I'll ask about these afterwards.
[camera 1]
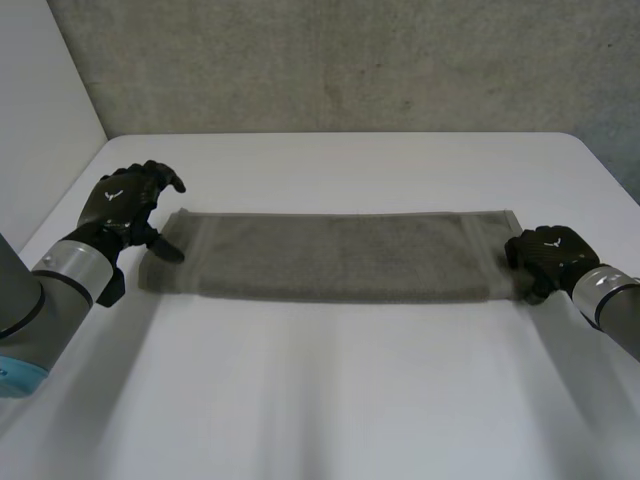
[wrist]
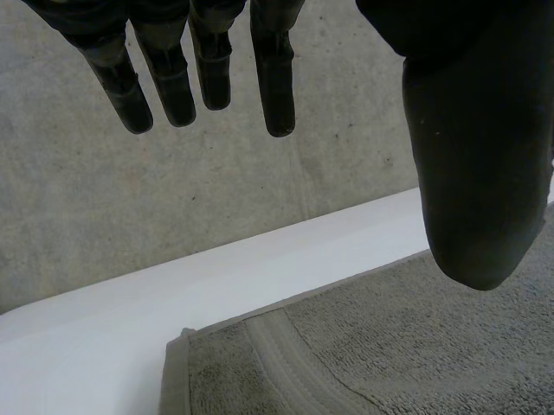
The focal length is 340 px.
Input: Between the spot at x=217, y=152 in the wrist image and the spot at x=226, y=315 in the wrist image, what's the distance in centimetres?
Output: 35.6 cm.
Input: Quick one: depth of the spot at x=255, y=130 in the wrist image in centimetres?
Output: 63.9 cm.
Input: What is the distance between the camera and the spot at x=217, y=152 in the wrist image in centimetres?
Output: 62.1 cm.
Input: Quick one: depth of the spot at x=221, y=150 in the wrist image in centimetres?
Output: 62.3 cm.
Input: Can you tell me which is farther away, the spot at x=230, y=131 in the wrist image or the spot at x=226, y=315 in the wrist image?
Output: The spot at x=230, y=131 in the wrist image.
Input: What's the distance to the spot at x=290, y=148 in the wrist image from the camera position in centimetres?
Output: 66.6 cm.
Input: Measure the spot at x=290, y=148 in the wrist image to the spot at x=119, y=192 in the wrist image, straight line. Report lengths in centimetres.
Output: 32.0 cm.
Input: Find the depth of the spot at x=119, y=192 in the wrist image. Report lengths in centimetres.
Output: 57.6 cm.
